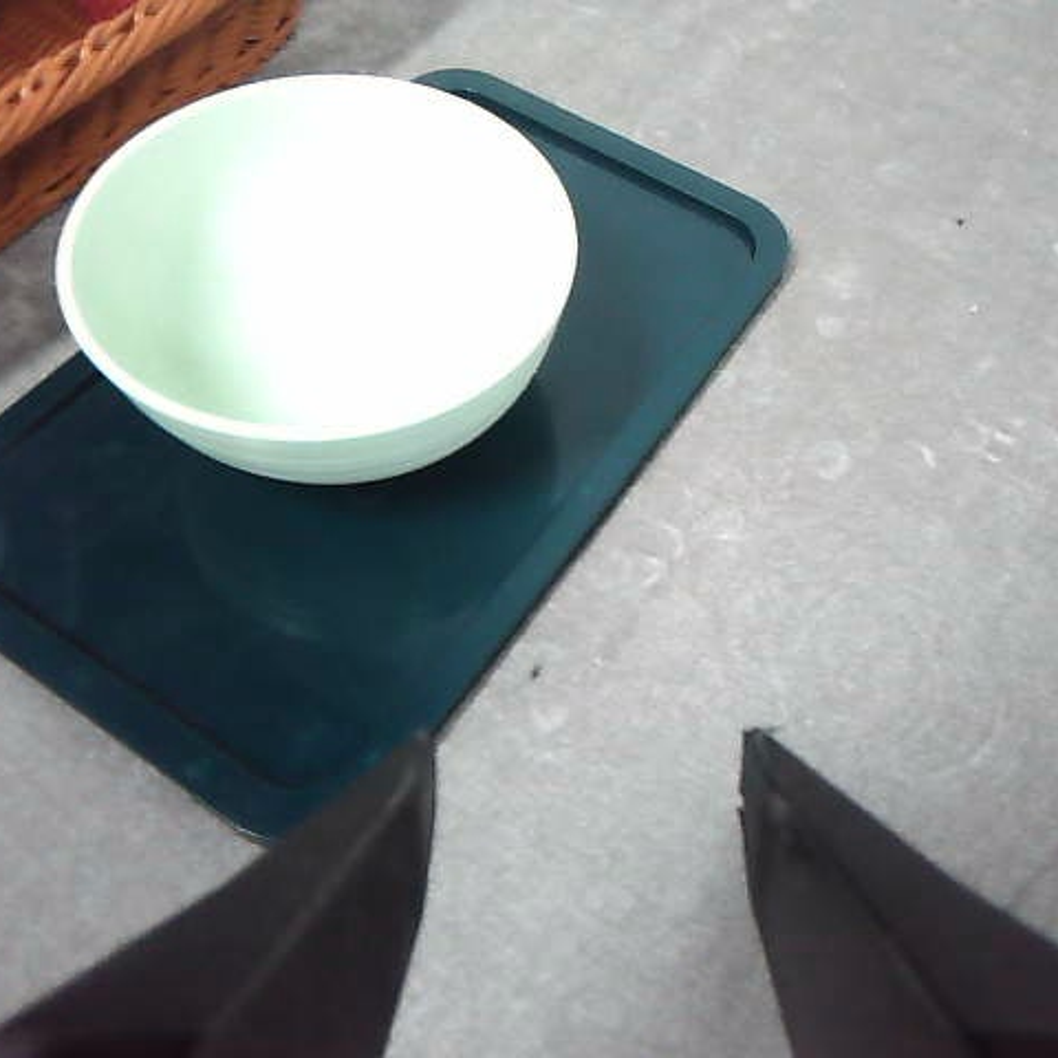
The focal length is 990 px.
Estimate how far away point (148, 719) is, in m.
0.250
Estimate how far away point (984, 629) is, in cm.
28.8
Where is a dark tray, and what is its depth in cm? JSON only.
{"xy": [256, 629], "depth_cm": 26.9}
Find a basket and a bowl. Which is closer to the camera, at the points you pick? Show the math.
Basket: pixel (7, 131), depth ~ 28.0 cm
Bowl: pixel (316, 270), depth ~ 31.3 cm
Compare the depths: 28.0 < 31.3
Answer: basket
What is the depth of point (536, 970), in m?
0.235
